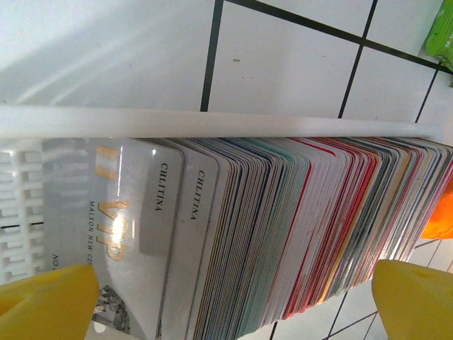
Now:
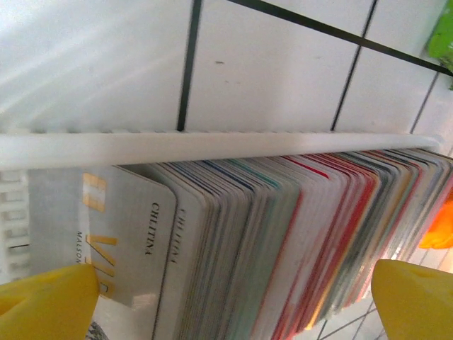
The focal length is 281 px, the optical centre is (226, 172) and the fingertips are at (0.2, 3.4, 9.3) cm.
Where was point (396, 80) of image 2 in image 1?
[397, 78]
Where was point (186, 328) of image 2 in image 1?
[211, 283]
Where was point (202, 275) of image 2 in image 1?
[224, 232]
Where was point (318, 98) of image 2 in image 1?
[325, 93]
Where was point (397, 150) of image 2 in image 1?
[398, 138]
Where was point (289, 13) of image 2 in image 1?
[298, 17]
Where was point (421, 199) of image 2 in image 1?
[422, 182]
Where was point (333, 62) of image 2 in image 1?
[337, 61]
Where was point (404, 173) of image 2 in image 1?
[404, 155]
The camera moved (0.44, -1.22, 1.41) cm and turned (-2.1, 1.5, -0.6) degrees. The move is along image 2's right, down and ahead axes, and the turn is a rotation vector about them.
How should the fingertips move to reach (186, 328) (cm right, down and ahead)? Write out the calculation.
Match in image 1: (211, 283)
Lens distortion: small
Corrected for the turn = (211, 283) rotated by (2.1, -1.5, 0.6) degrees = (203, 271)
Disparity in y = 271 - 328 = -57 px
Pixels from centre = 271 - 172 = 99 px
Depth = (focal length · move down - pixels from centre · move ahead) / disparity = (281 · (-1.22) - 99 · 1.41) / (-57) = (-342.82 - 139.59) / (-57) = -482.41 / (-57) = 8.5 cm
Right of the camera = (x - centre x) · depth / focal length = (186 - 226) · 8.5 / 281 = -1.2 cm
Down from the camera = (y - centre y) · depth / focal length = (328 - 172) · 8.5 / 281 = 4.7 cm
Offset = (right, down, depth) - fingertips = (-1.2, 4.7, 8.5) - (0.2, 3.4, 9.3) = (-1.4, 1.3, -0.8) cm
Between the fingers? yes
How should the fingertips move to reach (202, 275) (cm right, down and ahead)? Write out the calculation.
Match in image 1: (224, 232)
Lens distortion: small
Corrected for the turn = (224, 232) rotated by (2.1, -1.5, 0.6) degrees = (216, 221)
Disparity in y = 221 - 275 = -54 px
Pixels from centre = 221 - 172 = 49 px
Depth = (focal length · move down - pixels from centre · move ahead) / disparity = (281 · (-1.22) - 49 · 1.41) / (-54) = (-342.82 - 69.09) / (-54) = -411.91 / (-54) = 7.6 cm
Right of the camera = (x - centre x) · depth / focal length = (202 - 226) · 7.6 / 281 = -0.6 cm
Down from the camera = (y - centre y) · depth / focal length = (275 - 172) · 7.6 / 281 = 2.8 cm
Offset = (right, down, depth) - fingertips = (-0.6, 2.8, 7.6) - (0.2, 3.4, 9.3) = (-0.8, -0.6, -1.7) cm
Between the fingers? maybe
